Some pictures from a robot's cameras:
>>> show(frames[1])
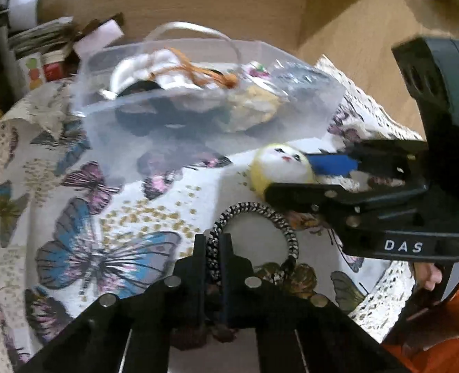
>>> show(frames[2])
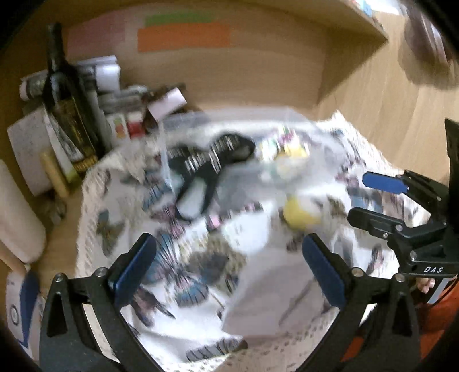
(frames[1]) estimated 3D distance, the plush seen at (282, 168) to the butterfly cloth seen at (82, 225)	14.2 cm
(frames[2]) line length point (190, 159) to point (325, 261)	12.9 cm
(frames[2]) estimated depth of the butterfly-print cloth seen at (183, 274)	15.5 cm
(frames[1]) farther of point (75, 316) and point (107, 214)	point (107, 214)
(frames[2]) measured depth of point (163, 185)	24.4 cm
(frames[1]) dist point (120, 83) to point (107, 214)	8.8 cm
